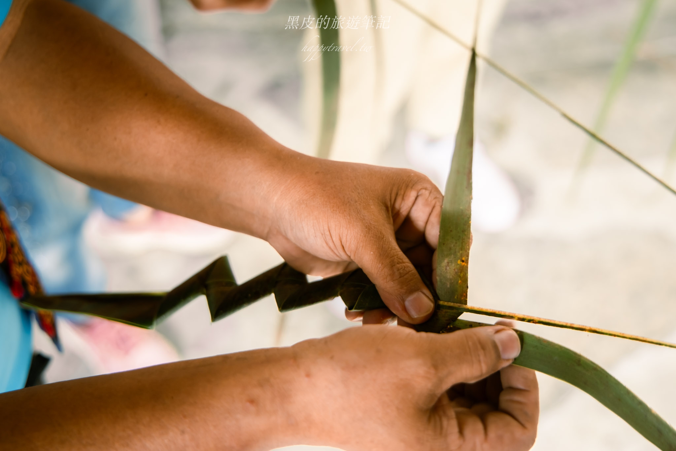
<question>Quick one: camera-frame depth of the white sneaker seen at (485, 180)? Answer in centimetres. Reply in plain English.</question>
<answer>The camera is 82.5 centimetres from the white sneaker seen at (485, 180).</answer>
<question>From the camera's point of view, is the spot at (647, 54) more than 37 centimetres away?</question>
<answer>Yes.</answer>
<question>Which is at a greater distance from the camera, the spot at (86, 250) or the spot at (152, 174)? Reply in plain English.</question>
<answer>The spot at (86, 250), by depth.</answer>
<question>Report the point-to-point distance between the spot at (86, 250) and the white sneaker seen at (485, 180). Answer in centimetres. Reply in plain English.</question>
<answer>78.5 centimetres</answer>
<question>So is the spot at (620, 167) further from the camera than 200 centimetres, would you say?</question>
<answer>No.</answer>
